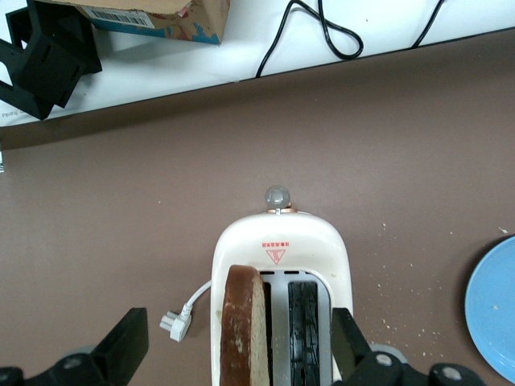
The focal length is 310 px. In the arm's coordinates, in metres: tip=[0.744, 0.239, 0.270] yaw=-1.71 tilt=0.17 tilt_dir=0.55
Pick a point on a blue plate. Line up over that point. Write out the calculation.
Blue plate: pixel (491, 289)
Spot straight below the gripper: (252, 292)
Gap right in the image ≈ 0.280 m
Gap up in the image ≈ -0.053 m
Image right, in the arm's axes = (cos(yaw), sin(yaw)) = (cos(-1.71), sin(-1.71)) = (-0.139, -0.990)
Image up, in the arm's axes = (-sin(yaw), cos(yaw)) = (0.990, -0.139)
Move = gap right * image right + gap up * image up = 0.280 * (-0.139, -0.990) + (-0.053) * (0.990, -0.139) = (-0.091, -0.270) m
New position = tip + move = (0.744, 0.239) + (-0.091, -0.270) = (0.653, -0.031) m
Distance to move = sqrt((-0.091)^2 + (-0.270)^2) = 0.285 m
Lined up already (within 0.02 m)? 0.285 >= 0.02, so no
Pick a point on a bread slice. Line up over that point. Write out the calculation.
Bread slice: pixel (244, 357)
Spot straight below the gripper: (252, 292)
Gap right in the image ≈ -0.002 m
Gap up in the image ≈ -0.033 m
Image right, in the arm's axes = (cos(yaw), sin(yaw)) = (cos(-1.71), sin(-1.71)) = (-0.139, -0.990)
Image up, in the arm's axes = (-sin(yaw), cos(yaw)) = (0.990, -0.139)
Move = gap right * image right + gap up * image up = -0.002 * (-0.139, -0.990) + (-0.033) * (0.990, -0.139) = (-0.032, 0.007) m
New position = tip + move = (0.744, 0.239) + (-0.032, 0.007) = (0.712, 0.246) m
Distance to move = sqrt((-0.032)^2 + 0.007^2) = 0.033 m
Lined up already (within 0.02 m)? 0.033 >= 0.02, so no
